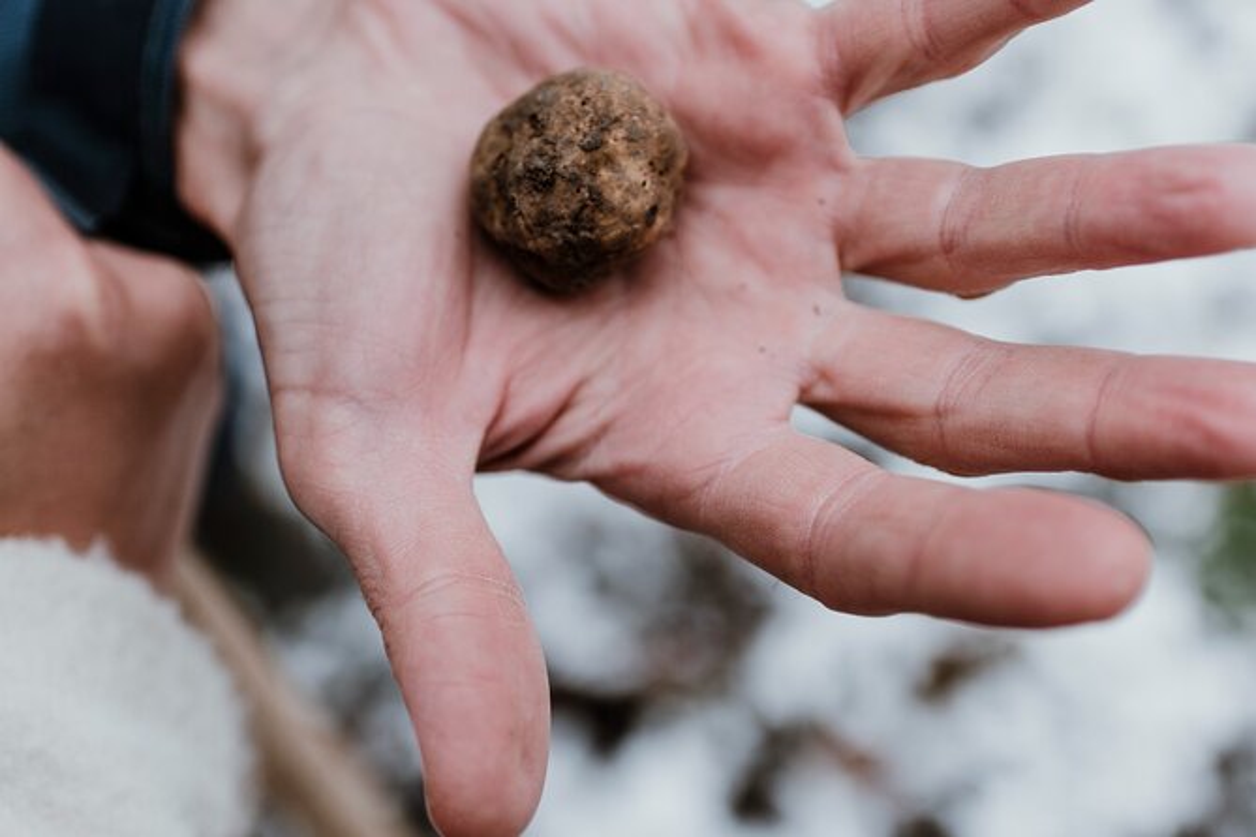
<question>Planning a pinch grasp: is the brown truffle at x=579, y=177 narrower than the 63 mm finger gap? Yes or no?</question>
<answer>yes</answer>
